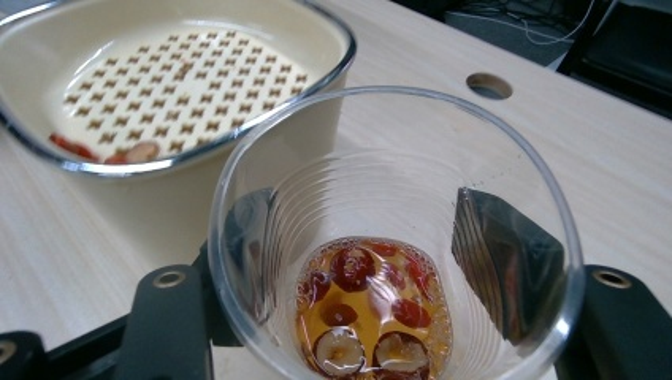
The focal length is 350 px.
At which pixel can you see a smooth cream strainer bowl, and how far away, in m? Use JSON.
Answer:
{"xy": [170, 81], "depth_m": 0.177}

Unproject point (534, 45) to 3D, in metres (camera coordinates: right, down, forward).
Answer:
(1.002, -0.728, 1.718)

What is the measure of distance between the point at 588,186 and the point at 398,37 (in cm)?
26.9

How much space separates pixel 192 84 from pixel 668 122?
44.7 centimetres

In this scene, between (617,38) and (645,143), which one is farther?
(617,38)

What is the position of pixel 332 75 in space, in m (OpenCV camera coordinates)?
(-0.002, -0.055, 0.166)

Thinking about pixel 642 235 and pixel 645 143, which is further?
pixel 645 143

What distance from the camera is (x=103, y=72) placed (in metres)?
0.182

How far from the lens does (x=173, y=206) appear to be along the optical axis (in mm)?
152

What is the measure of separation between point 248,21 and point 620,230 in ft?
1.004

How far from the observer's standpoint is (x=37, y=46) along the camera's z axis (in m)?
0.163

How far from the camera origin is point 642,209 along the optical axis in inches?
10.84

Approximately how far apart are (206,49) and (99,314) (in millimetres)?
168

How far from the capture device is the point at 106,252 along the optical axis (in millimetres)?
226

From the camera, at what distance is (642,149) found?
1.053ft

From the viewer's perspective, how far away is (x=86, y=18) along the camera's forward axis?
17.9 centimetres

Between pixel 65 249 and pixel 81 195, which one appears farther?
pixel 81 195

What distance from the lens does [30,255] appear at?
8.75 inches
